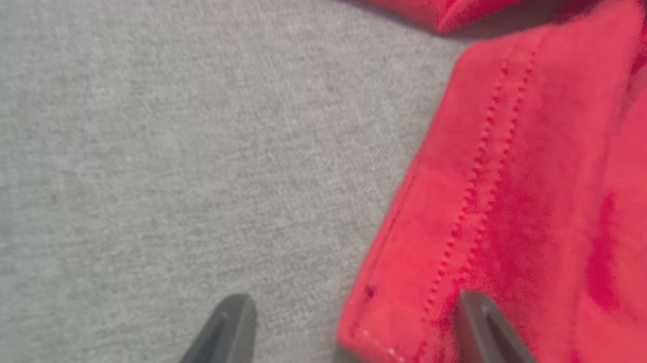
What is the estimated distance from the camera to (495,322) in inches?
3.28

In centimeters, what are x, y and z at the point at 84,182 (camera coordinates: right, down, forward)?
(-4.8, 0.0, 10.9)

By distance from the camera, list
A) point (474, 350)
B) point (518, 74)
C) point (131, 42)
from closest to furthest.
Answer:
point (474, 350) → point (518, 74) → point (131, 42)

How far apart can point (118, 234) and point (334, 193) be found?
0.141ft

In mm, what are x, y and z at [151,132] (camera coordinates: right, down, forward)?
(-37, -10, 118)

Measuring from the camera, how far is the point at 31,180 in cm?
10.9

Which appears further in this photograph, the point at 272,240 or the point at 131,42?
the point at 131,42

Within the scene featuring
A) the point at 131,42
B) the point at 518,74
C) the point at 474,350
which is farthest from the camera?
the point at 131,42

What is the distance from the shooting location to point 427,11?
0.456 feet

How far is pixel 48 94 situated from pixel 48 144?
1.4cm

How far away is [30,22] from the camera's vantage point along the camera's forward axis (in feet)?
0.447

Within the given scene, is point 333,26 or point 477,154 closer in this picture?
point 477,154

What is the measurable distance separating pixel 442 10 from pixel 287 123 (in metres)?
0.052

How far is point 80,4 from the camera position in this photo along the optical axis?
0.141 meters

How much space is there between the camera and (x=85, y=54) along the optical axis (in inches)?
5.13

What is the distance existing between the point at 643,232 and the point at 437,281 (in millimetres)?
45

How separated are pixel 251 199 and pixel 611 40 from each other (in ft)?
0.255

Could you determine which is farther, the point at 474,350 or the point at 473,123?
the point at 473,123

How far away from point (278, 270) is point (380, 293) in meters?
0.023

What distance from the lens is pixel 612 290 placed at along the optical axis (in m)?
0.097

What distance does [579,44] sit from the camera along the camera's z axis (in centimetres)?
10.2

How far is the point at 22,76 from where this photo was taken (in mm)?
125

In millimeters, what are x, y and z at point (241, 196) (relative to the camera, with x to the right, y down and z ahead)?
(-17, 3, 110)
